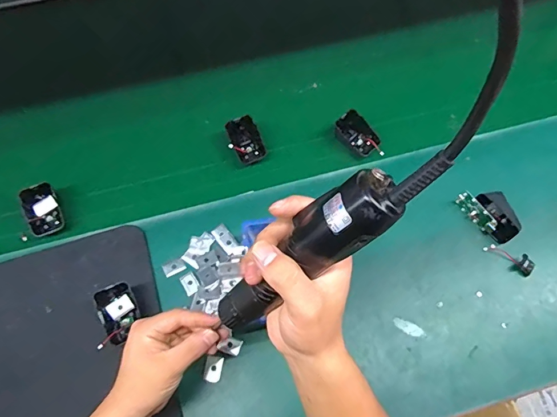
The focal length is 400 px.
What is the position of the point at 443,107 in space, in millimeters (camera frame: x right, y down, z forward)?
(276, -168, 667)

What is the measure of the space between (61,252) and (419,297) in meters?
0.483

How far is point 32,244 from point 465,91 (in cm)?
70.3

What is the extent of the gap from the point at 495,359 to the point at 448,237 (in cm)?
16.4

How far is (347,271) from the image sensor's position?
301mm

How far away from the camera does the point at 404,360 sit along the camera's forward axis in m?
0.495

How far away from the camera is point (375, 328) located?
510mm

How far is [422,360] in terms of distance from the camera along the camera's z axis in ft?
1.619

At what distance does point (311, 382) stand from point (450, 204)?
369 mm

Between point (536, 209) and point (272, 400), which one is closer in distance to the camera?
point (272, 400)

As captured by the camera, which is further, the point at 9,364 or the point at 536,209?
the point at 536,209

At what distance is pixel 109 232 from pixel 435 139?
51.0cm

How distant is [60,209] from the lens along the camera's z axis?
58.5 cm

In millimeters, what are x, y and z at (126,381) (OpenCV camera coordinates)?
(-145, 166, 391)

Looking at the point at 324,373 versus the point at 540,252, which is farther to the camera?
the point at 540,252

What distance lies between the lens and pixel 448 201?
57.7 cm

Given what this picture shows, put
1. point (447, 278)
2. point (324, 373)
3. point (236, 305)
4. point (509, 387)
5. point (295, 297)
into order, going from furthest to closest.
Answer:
point (447, 278), point (509, 387), point (236, 305), point (324, 373), point (295, 297)

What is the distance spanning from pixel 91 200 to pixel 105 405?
308 millimetres

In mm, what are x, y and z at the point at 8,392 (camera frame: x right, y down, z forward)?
(-318, 217, 486)

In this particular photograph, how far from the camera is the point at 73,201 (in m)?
0.599

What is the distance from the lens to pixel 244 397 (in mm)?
485

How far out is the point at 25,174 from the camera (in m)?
0.631

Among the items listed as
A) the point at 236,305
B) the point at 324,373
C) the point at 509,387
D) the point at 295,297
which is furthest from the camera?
the point at 509,387
